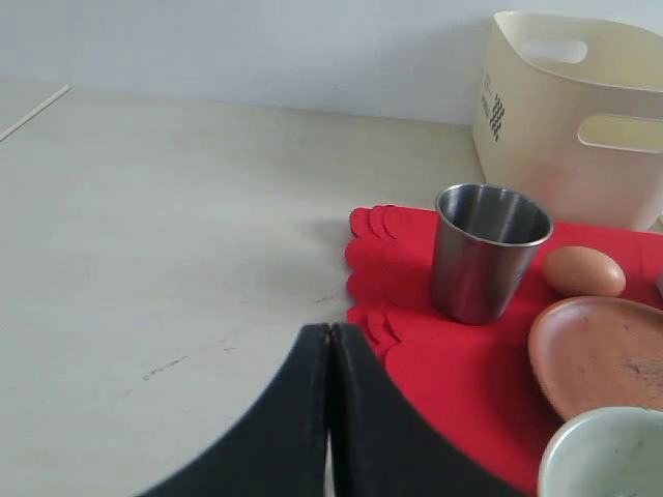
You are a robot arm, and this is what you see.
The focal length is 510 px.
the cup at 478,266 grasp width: 2.5 in
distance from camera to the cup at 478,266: 13.0 in
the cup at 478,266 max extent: 3.9 in
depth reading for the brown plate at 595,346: 13.7 in
